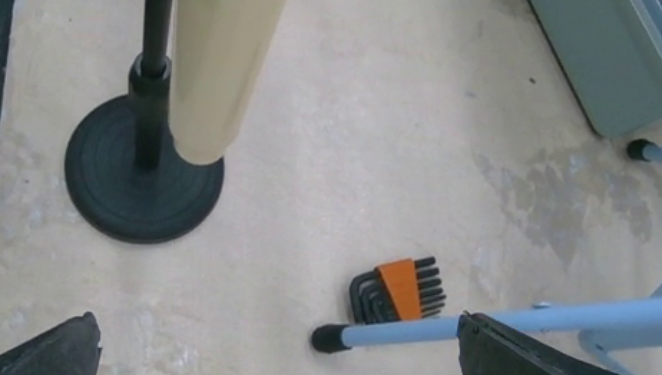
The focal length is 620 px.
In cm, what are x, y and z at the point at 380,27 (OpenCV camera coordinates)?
(4.2, -13.7, 53.4)

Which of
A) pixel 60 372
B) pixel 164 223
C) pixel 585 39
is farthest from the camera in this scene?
pixel 585 39

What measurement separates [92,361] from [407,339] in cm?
27.2

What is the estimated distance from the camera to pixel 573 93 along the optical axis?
57.5 centimetres

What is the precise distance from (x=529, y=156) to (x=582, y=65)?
94 mm

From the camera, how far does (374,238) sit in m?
0.47

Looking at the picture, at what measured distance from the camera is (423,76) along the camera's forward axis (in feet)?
1.74

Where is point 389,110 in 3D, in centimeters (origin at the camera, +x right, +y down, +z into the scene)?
(4.6, -6.3, 51.1)

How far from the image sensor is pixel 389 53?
0.53 m

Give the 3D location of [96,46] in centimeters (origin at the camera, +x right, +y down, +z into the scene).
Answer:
(-17.6, -10.6, 45.2)

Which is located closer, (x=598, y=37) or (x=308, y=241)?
(x=308, y=241)

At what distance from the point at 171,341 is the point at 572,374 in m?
0.34

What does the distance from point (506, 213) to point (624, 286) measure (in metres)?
0.12

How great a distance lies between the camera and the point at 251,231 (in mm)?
445

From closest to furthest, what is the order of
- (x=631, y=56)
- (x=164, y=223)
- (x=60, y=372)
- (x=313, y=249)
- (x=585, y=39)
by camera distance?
(x=60, y=372) < (x=164, y=223) < (x=313, y=249) < (x=631, y=56) < (x=585, y=39)

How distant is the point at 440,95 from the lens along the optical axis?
0.53 m

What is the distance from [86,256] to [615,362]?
400 mm

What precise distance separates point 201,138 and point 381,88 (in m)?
0.29

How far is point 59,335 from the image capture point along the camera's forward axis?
11.9cm

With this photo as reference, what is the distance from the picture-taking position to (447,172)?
50.9cm

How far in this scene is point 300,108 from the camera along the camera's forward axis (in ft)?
1.60

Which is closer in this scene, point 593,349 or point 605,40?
point 593,349
